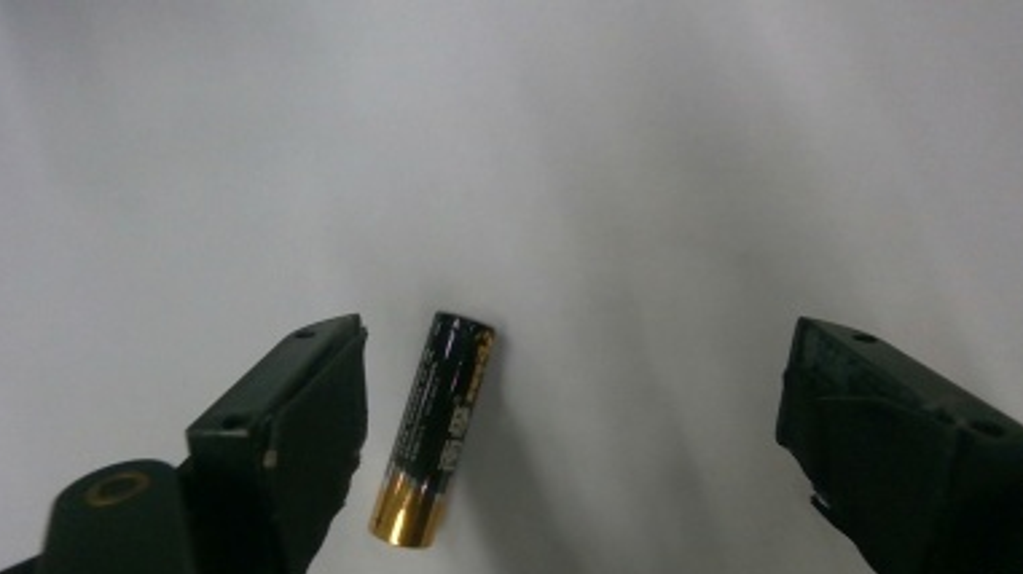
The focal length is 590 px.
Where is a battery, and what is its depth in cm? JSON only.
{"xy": [463, 339], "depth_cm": 12.5}
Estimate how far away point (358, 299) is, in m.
0.138
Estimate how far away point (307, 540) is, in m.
0.074
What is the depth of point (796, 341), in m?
0.096
